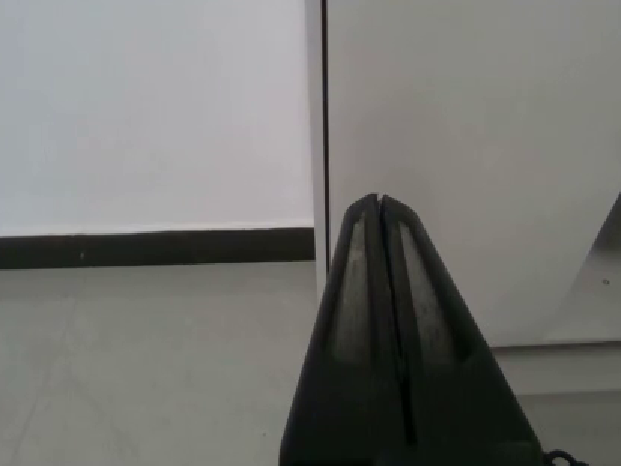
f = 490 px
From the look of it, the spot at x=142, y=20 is 54.4 centimeters from the camera.
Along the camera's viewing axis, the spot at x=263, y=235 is 75.3 centimeters out.
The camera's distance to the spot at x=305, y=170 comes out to 68.2 centimeters.
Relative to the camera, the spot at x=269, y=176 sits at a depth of 68.9 centimeters.
